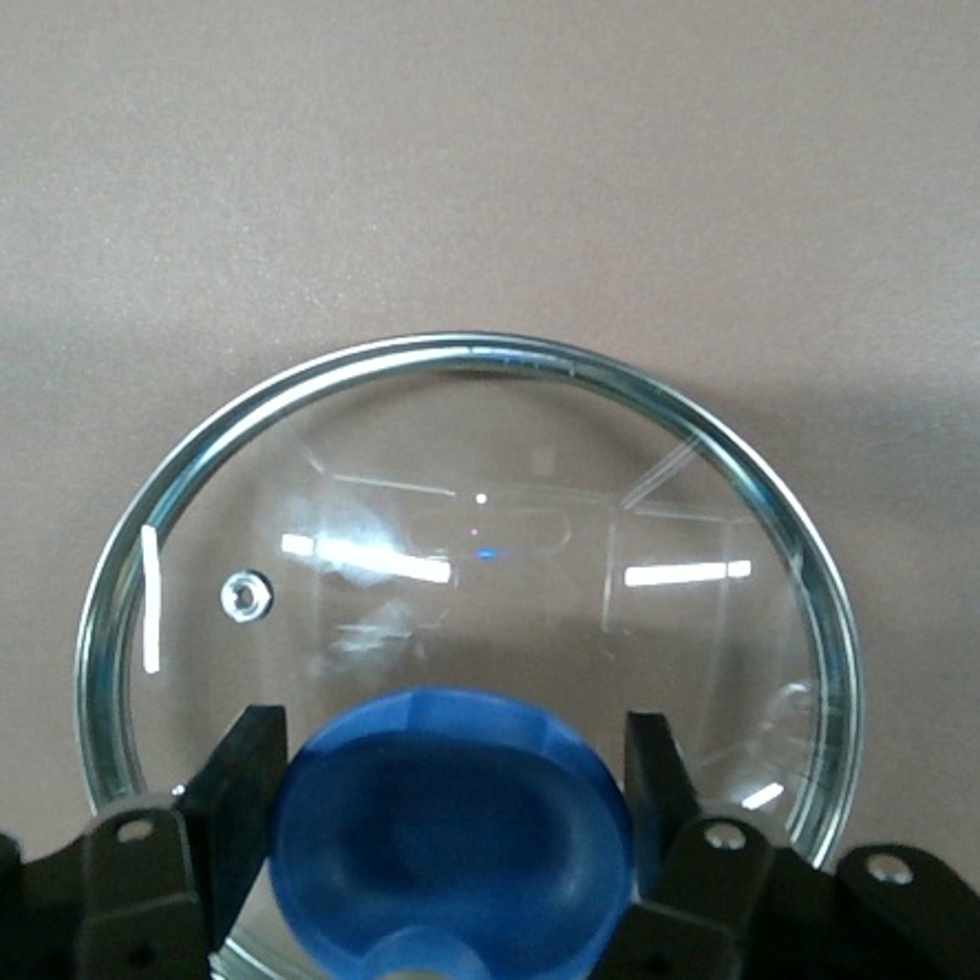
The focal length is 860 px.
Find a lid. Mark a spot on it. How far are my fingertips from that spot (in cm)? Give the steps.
Where the fingertips would meet: pixel (454, 783), depth ~ 16.4 cm
Lid: pixel (473, 510), depth ~ 19.9 cm
Ahead = object depth - fingertip depth = 19.9 - 16.4 = 3.5 cm
Right of the fingertips ~ 0.2 cm
Down from the fingertips ~ -5.0 cm
Straight-line distance = sqrt(ahead**2 + right**2 + down**2) = sqrt(3.5**2 + 0.2**2 + (-5.0)**2) = 6.1 cm
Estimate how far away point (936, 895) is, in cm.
10.0
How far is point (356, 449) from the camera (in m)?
0.199
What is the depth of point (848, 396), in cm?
20.4
